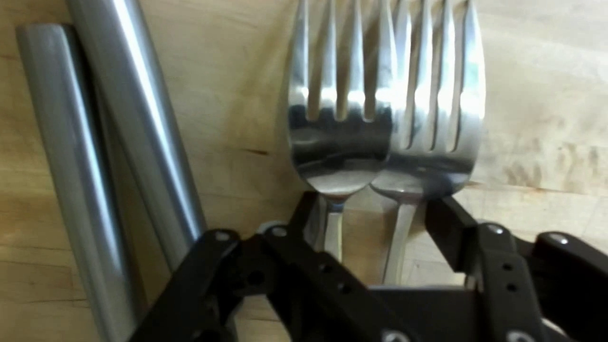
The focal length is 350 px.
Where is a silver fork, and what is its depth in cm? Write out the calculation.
Location: (425, 174)
Opposite edges: (392, 137), (478, 149)
Size in pixels = sqrt((478 - 392)**2 + (149 - 137)**2) = 87 px
Physical size ~ 3.5 cm
Depth = focal length * physical size / size in pixels = 350 * 3.5 / 87 = 14.1 cm
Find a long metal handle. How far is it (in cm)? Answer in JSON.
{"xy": [49, 48], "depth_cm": 11.4}
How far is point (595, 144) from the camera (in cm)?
16.0
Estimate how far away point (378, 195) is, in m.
0.163
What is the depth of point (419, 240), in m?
0.173
